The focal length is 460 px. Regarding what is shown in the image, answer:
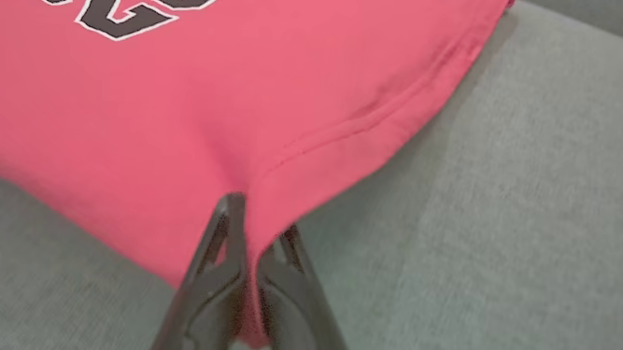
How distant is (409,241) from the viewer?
0.687 feet

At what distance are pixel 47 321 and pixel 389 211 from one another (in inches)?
5.96

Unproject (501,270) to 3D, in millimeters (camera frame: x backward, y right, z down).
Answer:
(-210, 80, 41)

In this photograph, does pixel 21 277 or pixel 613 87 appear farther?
pixel 613 87

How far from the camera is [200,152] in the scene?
182mm

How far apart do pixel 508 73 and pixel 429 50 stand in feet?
0.21

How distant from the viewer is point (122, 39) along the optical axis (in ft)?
0.71

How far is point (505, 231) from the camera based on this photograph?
0.726ft

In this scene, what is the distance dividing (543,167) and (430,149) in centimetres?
5.7

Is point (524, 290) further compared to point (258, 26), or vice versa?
point (258, 26)

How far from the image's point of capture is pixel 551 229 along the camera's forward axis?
0.23m

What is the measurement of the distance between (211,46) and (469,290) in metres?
0.16

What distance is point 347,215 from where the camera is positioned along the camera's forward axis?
210 mm

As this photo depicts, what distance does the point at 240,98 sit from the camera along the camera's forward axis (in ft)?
0.66

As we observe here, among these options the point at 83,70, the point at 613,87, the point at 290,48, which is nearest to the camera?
the point at 83,70

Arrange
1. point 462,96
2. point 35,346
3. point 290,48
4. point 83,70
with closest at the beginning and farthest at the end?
point 35,346 < point 83,70 < point 290,48 < point 462,96

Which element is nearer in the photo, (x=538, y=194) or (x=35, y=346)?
(x=35, y=346)

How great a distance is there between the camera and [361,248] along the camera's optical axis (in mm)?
203

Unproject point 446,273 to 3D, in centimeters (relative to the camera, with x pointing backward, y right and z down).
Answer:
(-20.5, 5.6, 4.1)

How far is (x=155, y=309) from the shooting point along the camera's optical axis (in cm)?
17.6

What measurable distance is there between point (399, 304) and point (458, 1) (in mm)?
187

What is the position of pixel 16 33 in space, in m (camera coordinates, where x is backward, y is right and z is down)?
(-0.205, -0.143, -0.070)

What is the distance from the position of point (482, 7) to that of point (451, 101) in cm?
7.1
